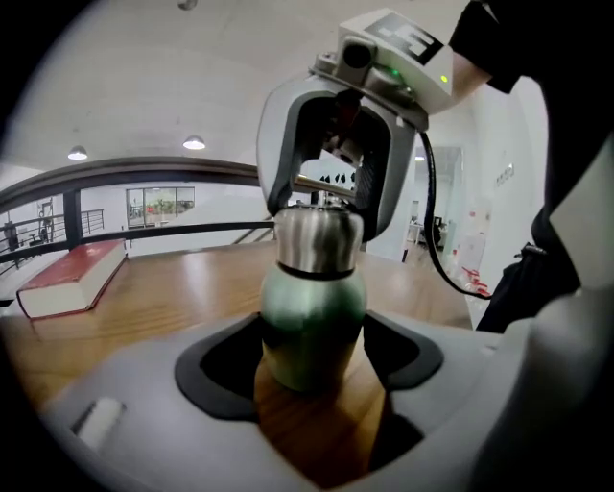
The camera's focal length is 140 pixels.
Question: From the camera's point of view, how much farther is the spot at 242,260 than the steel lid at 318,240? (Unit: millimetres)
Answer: 245 mm

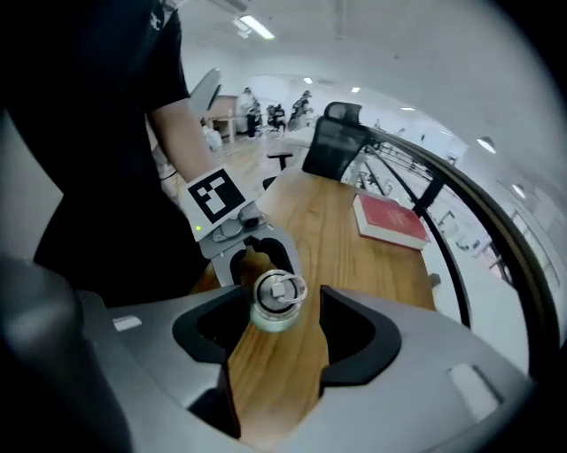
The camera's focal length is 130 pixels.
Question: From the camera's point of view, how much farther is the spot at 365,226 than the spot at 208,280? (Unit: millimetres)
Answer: 114 mm

